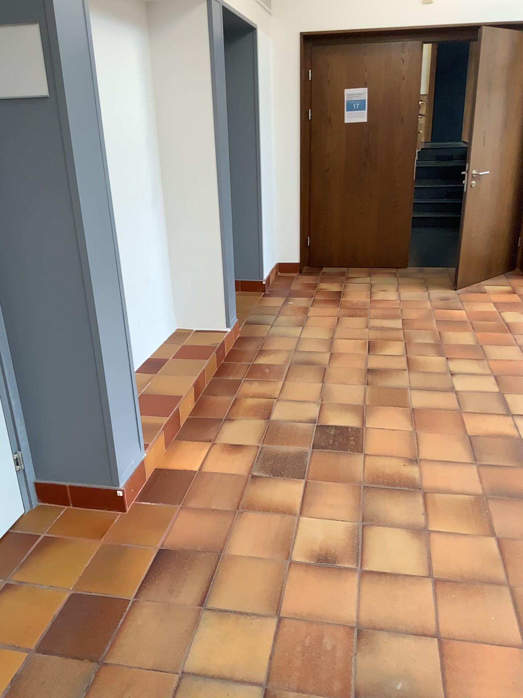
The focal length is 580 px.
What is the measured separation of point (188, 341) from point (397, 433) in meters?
1.65

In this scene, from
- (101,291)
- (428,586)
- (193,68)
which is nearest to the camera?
(428,586)

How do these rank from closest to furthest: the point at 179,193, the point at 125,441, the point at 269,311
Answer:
the point at 125,441 < the point at 179,193 < the point at 269,311

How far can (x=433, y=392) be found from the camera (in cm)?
332

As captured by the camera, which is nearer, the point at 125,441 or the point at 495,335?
the point at 125,441

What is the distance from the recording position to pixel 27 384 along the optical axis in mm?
2295

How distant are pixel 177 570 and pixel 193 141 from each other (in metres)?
2.63

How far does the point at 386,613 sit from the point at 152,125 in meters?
2.98

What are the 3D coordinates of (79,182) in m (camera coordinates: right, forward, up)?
(-0.62, 1.98, 0.54)

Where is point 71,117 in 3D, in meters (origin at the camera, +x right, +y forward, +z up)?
(-0.62, 1.91, 0.74)

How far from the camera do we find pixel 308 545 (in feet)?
7.12

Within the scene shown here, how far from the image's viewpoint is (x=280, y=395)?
3.36 metres

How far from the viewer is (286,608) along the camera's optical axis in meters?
1.90

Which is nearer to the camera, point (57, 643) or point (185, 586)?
point (57, 643)

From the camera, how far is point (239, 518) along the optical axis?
7.64ft

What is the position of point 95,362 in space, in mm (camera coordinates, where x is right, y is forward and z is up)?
(-624, 2195, -80)

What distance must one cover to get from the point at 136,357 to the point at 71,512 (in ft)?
4.38

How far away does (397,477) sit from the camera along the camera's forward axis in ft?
8.40

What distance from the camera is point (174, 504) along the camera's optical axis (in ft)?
7.94

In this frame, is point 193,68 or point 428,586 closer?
point 428,586

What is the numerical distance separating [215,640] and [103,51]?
273 centimetres

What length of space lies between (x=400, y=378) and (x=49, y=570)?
2229 millimetres

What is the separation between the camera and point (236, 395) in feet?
11.1
